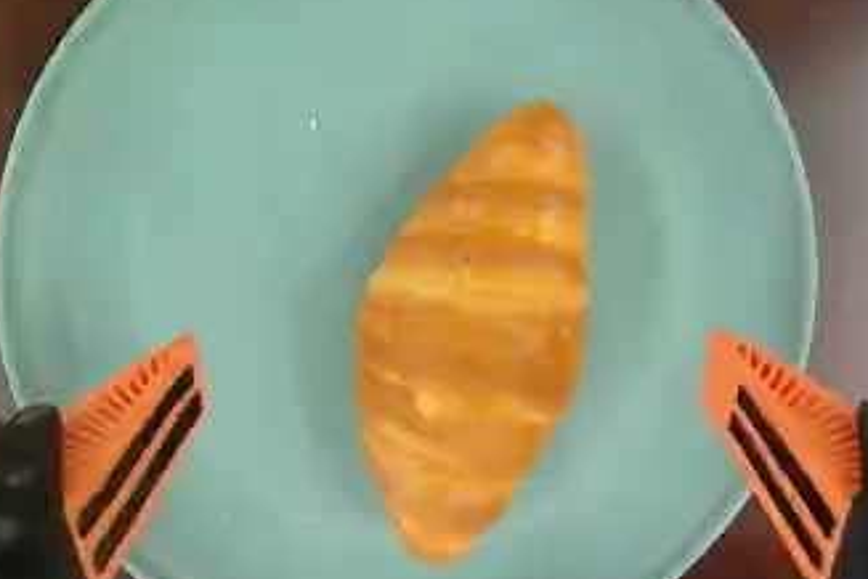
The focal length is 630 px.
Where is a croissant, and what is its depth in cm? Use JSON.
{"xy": [471, 314], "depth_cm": 16.9}
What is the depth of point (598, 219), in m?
0.209
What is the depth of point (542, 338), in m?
0.172
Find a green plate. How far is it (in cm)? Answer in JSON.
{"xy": [229, 139], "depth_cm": 20.4}
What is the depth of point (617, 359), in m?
0.212
